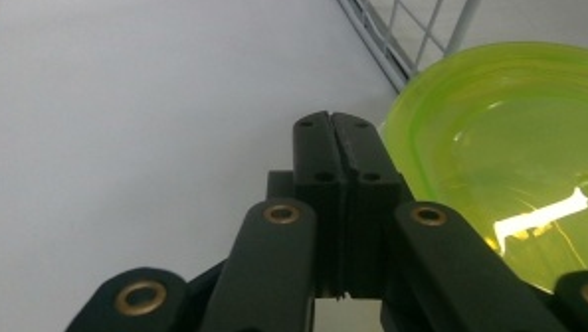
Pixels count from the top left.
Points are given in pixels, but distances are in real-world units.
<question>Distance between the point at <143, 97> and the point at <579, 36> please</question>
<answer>0.217 m</answer>
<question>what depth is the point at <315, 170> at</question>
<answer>0.090 m</answer>
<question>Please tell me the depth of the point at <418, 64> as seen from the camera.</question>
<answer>0.197 m</answer>
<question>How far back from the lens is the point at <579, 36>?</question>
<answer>0.213 m</answer>
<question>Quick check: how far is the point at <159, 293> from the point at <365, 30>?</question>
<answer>0.195 m</answer>
